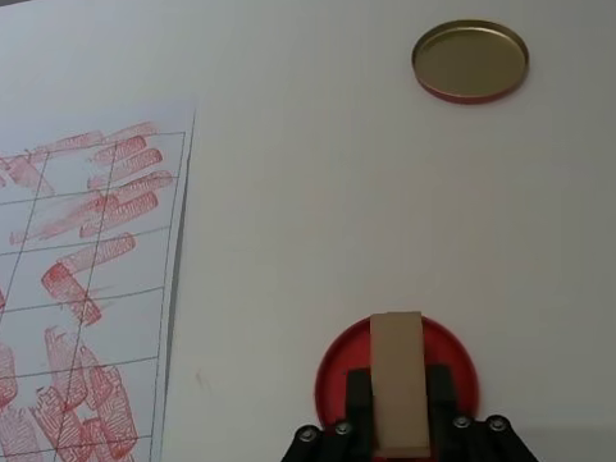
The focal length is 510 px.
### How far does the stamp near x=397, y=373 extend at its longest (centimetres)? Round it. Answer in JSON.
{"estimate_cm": 5}

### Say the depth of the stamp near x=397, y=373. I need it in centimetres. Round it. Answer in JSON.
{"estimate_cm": 16}

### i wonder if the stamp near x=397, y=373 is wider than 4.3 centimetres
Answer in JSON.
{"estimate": false}

